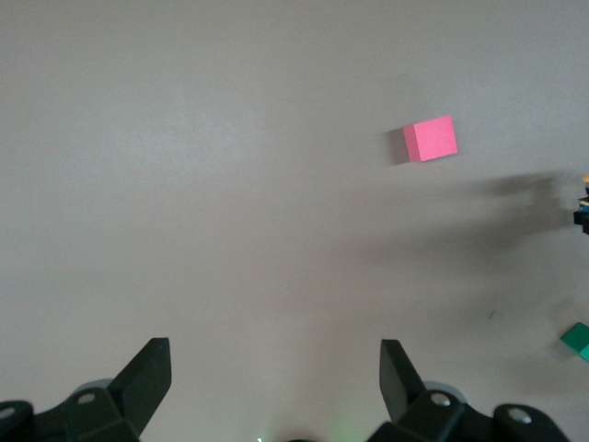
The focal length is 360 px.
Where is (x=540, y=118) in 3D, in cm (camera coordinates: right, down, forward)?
(41.5, -18.2, 60.3)

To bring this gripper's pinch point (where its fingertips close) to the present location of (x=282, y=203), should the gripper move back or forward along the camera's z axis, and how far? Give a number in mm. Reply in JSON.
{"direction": "forward", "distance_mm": 474}

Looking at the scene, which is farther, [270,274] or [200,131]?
[270,274]

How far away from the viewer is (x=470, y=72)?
592 millimetres

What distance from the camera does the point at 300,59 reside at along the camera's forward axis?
59.4 centimetres

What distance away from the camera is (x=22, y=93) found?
24.06 inches

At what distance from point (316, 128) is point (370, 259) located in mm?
253

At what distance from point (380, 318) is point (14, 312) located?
0.706 meters

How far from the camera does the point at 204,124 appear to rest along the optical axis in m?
0.615

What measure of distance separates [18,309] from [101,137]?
1.241 feet

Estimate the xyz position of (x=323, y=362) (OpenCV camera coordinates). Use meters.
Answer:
(0.051, 0.267, 0.692)

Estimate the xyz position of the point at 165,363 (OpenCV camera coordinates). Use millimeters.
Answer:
(-55, 58, 148)

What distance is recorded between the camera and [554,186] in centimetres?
62.3

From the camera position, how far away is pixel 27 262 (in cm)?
66.6

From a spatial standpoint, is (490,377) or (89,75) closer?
(89,75)

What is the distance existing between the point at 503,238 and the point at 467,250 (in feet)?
0.225

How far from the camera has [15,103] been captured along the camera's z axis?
61.4cm

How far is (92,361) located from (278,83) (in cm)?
64.0

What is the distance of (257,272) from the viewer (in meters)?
0.662

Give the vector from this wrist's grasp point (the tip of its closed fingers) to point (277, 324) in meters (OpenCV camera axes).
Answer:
(-0.028, 0.128, 0.515)

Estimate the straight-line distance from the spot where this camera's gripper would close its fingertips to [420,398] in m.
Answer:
0.075

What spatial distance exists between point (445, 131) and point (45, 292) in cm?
77.5

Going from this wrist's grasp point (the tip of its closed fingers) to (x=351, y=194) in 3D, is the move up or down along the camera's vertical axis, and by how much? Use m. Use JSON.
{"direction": "up", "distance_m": 0.116}

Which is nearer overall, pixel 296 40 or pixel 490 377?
pixel 296 40

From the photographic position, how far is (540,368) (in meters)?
0.686
